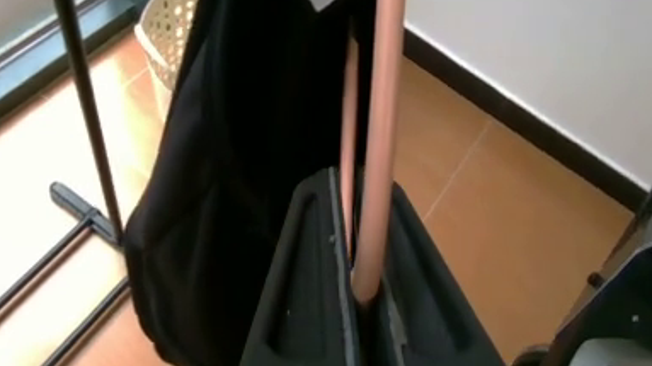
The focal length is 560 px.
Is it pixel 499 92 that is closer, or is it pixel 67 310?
pixel 67 310

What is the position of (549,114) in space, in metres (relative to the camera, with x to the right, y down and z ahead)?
(0.649, -0.197, 1.636)

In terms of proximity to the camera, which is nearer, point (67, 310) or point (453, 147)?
point (67, 310)

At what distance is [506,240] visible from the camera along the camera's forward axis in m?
1.507

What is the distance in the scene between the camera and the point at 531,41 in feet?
5.056

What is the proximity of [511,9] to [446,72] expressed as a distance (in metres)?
0.301

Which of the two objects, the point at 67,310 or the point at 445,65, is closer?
the point at 67,310

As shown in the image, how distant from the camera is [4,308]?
110.4 centimetres

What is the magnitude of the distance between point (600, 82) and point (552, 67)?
13.0 centimetres

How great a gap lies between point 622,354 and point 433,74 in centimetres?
150.2

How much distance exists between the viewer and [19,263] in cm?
117.1

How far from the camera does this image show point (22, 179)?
4.193ft

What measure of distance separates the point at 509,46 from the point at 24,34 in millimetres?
1305

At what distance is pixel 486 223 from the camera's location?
1526 mm

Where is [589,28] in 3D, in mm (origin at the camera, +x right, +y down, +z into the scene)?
(655, -384, 1407)

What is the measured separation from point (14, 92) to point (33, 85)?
54 mm

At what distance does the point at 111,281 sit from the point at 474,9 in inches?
47.75

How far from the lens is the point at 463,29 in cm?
167.2

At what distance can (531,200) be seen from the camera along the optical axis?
159.9cm

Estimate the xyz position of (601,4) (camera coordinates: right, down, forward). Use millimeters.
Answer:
(658, -425, 1354)

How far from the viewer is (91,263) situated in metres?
1.198
